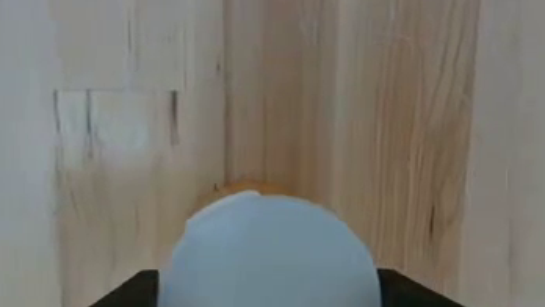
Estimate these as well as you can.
Tell me if the white cap near 268,304 is farther away than pixel 522,32.

No

In the actual world, the white cap near 268,304 is how far from pixel 58,141, in millimeters?

94 mm

Which one is deeper in the image, pixel 475,234 or pixel 328,267?

Pixel 475,234

the depth at pixel 516,86, in millimeters?

168 mm

How far apart are pixel 328,267 and pixel 368,47 in real space, point to point, in millimeters?

87 mm

Depth to pixel 127,151, please. Use millimeters.

156 mm

Not the pixel distance, the real one: how far is pixel 127,151 from pixel 475,234, in millimeters?

115 mm

